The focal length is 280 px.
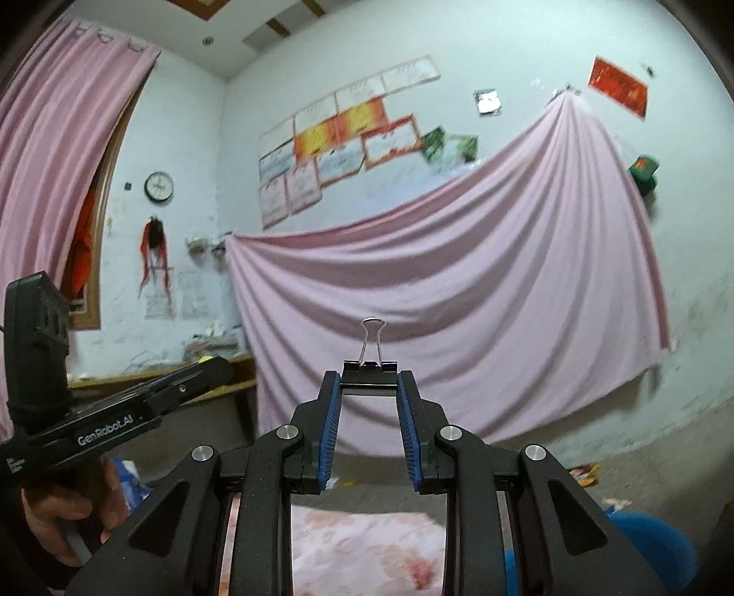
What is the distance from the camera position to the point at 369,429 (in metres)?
1.045

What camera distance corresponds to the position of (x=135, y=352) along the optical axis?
1.011 meters

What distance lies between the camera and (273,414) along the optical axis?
49.49 inches

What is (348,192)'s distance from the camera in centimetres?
120.4

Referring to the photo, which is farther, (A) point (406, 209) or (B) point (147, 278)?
(B) point (147, 278)

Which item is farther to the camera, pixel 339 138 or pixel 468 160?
pixel 339 138

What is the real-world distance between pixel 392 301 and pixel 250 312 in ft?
2.307

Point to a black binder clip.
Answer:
(370, 372)

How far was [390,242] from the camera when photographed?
105.9 cm

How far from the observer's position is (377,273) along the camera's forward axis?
3.574ft

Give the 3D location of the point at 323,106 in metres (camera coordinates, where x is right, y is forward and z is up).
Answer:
(-0.226, 1.274, 1.113)

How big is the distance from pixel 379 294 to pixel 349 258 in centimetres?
18.8

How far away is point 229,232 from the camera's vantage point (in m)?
1.475

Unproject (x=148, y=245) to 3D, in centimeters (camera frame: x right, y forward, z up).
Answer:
(-114.3, 115.1, 32.3)

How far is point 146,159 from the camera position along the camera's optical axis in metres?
1.125

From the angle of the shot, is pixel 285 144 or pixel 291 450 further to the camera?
pixel 285 144

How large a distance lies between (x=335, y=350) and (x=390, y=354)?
23.2cm

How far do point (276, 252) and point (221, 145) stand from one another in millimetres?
1207
